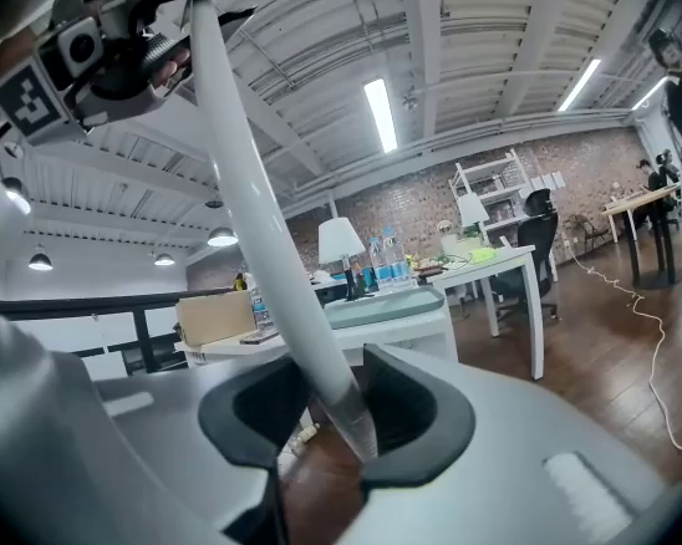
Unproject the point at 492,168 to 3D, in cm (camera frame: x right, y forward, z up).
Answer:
(219.0, 203.8, 144.0)

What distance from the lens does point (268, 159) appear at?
2.177 m

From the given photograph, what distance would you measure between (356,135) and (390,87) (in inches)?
35.47

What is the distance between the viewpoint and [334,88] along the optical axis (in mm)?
1602

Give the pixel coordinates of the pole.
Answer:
(268,234)

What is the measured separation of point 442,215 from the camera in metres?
2.758

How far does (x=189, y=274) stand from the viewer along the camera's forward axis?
5272 millimetres

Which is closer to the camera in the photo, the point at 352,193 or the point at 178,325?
the point at 178,325

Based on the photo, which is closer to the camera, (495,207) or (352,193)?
(495,207)

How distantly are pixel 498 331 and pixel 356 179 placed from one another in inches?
123.20

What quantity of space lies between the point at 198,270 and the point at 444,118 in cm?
719.0

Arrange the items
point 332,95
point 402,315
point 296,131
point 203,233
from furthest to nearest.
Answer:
point 203,233
point 296,131
point 332,95
point 402,315

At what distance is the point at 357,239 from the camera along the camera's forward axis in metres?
0.795

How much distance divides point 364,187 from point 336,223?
278.6cm

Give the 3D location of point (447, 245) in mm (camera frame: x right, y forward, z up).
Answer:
(831, 1351, 197)

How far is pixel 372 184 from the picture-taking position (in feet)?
10.288

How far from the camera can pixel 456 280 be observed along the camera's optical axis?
0.842 meters

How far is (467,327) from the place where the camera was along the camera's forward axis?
1766 mm
